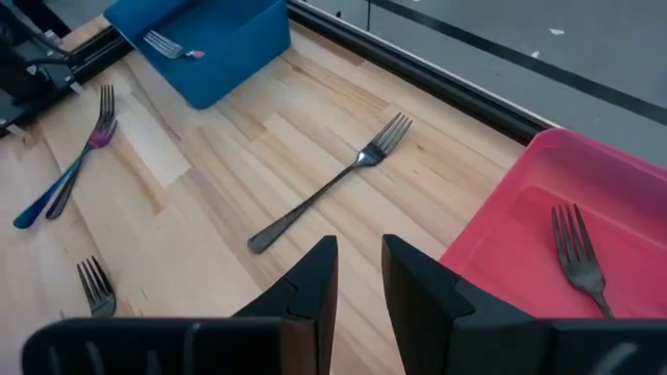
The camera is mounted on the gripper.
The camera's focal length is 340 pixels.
### Kindly provide the distance between the grey fork at x=576, y=255 and the point at x=619, y=247.
(A) 6 cm (B) 2 cm (C) 3 cm
C

### Estimate the camera's range to the grey fork at x=576, y=255.
(A) 26 cm (B) 54 cm
A

### Which is closest to the camera between the point at x=248, y=170 and the point at x=593, y=117?
(A) the point at x=248, y=170 (B) the point at x=593, y=117
A

### What is the depth value of the point at x=632, y=242?
(A) 18 cm (B) 26 cm
B

